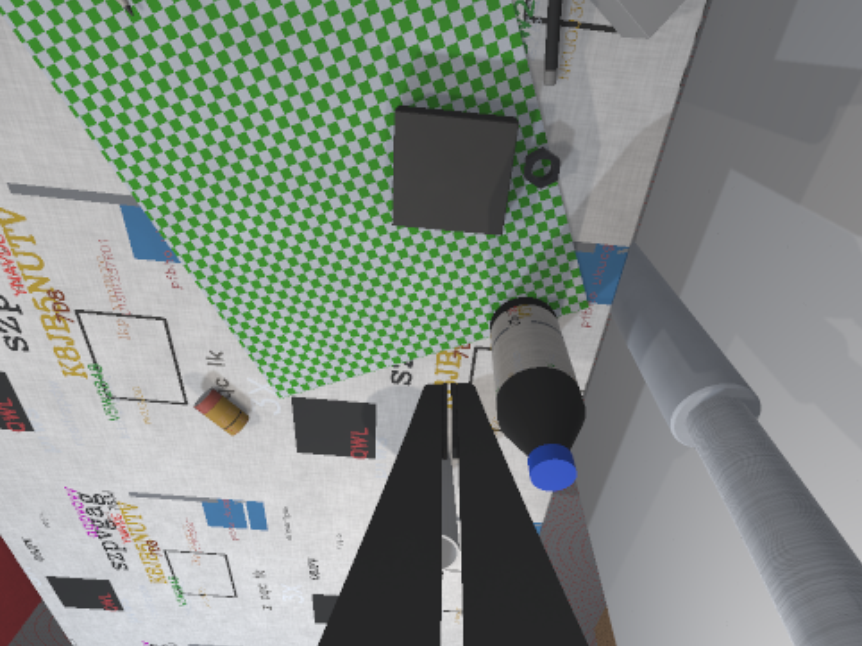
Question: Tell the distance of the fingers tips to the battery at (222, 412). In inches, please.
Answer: 17 in

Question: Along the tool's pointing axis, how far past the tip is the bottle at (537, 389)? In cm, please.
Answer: 15 cm

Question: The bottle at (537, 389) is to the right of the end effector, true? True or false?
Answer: True

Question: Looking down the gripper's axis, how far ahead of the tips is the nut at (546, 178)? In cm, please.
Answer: 27 cm

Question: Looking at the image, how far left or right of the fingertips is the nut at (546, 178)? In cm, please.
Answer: Right: 8 cm

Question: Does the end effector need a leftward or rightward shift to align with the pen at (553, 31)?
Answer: Right

